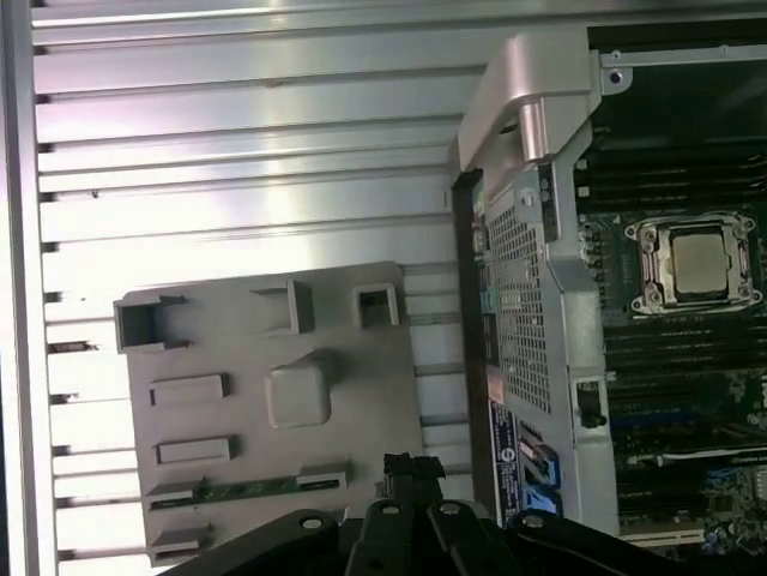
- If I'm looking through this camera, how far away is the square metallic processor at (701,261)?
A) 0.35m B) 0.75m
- A) 0.35m
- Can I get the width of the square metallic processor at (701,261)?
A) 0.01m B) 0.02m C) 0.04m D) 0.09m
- C) 0.04m
